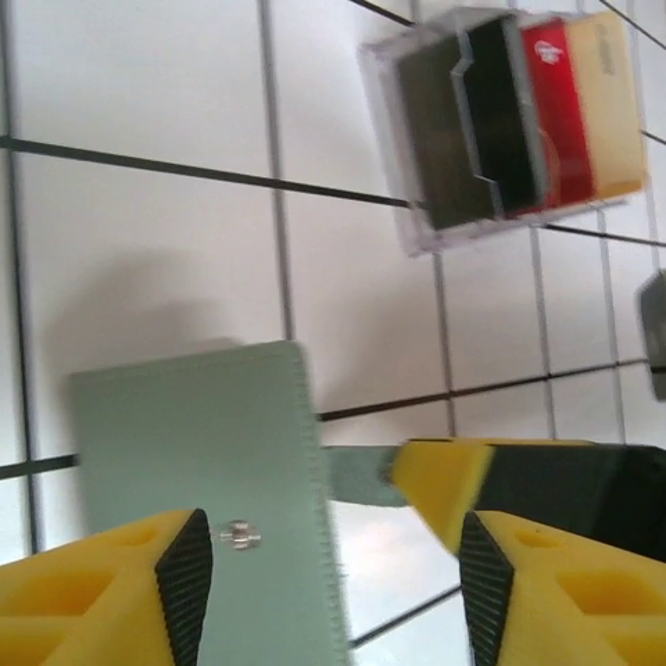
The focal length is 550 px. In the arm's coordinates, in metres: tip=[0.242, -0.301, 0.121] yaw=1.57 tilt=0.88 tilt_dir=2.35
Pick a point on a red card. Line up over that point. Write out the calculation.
Red card: pixel (552, 113)
Spot straight below the gripper: (130, 477)
Gap right in the picture ≈ 0.182 m
Gap up in the picture ≈ 0.162 m
Picture right, in the arm's axes = (cos(yaw), sin(yaw)) = (cos(1.57), sin(1.57)) = (0.001, 1.000)
Picture up, in the arm's axes = (-sin(yaw), cos(yaw)) = (-1.000, 0.001)
Move = gap right · picture right + gap up · picture up = 0.182 · (0.001, 1.000) + 0.162 · (-1.000, 0.001) = (-0.162, 0.182) m
Goal = tip + move = (0.242, -0.301) + (-0.162, 0.182) = (0.080, -0.119) m
Length of the move = √((-0.162)² + 0.182²) = 0.244 m
Lined up before the move (within 0.02 m)? 0.244 ≥ 0.02, so no
